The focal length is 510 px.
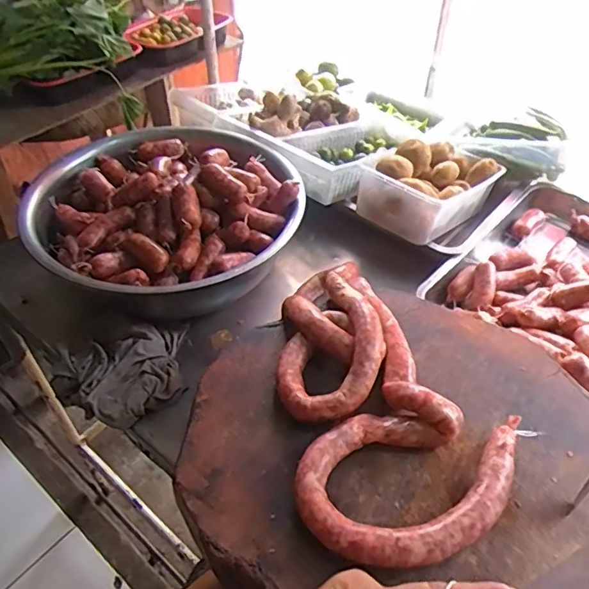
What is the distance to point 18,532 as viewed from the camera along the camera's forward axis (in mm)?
1130

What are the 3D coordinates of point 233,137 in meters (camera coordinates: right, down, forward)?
(-0.097, -0.248, 0.814)

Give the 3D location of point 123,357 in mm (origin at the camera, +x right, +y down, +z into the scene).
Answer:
(-208, 77, 625)

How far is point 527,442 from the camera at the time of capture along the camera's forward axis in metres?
0.481

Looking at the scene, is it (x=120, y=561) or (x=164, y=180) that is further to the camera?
(x=120, y=561)

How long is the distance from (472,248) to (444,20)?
5.550 ft

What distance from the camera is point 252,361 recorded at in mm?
542

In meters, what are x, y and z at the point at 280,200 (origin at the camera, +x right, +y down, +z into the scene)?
(-0.019, -0.129, 0.709)

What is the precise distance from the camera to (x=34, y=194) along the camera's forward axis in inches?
28.00

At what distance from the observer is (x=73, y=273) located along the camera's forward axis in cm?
59.9

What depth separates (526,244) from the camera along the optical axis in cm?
81.6

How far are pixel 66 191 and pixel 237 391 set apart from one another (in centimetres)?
45.8

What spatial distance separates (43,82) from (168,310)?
0.465 metres

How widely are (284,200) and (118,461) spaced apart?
0.969m

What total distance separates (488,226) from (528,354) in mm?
292

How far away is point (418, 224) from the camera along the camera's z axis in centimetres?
72.7

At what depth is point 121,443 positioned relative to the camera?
134.1 centimetres

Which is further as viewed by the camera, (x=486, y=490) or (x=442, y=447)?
(x=442, y=447)

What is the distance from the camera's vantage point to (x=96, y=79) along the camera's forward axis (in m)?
0.872

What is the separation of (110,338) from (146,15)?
2.229 feet

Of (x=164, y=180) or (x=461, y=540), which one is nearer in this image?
(x=461, y=540)

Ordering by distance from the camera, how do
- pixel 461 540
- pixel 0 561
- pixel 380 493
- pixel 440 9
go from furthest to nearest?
pixel 440 9
pixel 0 561
pixel 380 493
pixel 461 540

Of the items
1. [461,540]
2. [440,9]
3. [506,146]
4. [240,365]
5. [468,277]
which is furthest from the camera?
[440,9]
